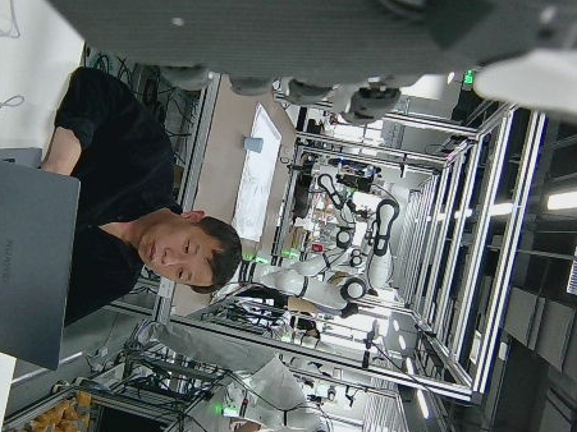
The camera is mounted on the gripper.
How far apart, point to point, are the point at 431,8 and the seated person at 124,224 (inches)? Round it. Return JSON.
Answer: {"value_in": 51}
does the point at 1,131 exceed 20 inches in distance from the camera
Return JSON.
Answer: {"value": true}
